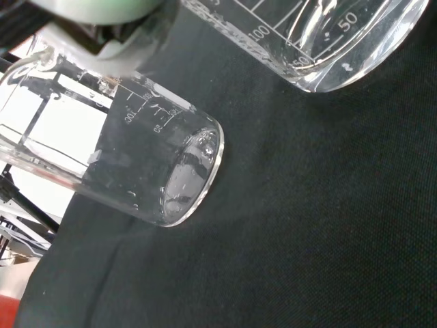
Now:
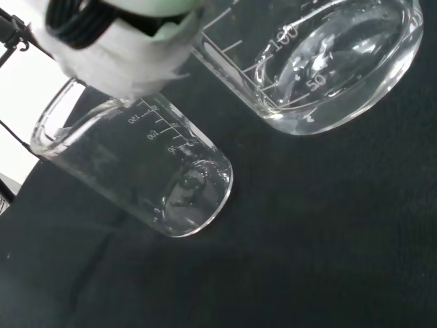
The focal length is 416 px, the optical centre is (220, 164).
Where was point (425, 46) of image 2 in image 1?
out of view
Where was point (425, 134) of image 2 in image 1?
out of view
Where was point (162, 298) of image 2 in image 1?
[159, 296]
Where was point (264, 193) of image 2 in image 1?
[254, 145]
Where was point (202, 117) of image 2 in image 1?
[198, 95]
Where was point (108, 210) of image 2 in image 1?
[120, 219]
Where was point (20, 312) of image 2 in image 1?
out of view
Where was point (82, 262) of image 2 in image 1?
[98, 279]
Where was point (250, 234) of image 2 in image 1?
[240, 196]
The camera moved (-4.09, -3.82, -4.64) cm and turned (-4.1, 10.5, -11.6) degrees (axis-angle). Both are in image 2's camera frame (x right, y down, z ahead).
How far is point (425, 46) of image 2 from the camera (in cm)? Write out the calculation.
In image 1: out of view, so can't triangulate
Estimated depth ~ 22.1 cm
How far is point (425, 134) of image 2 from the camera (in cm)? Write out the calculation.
In image 1: out of view, so can't triangulate
Estimated depth ~ 19.1 cm
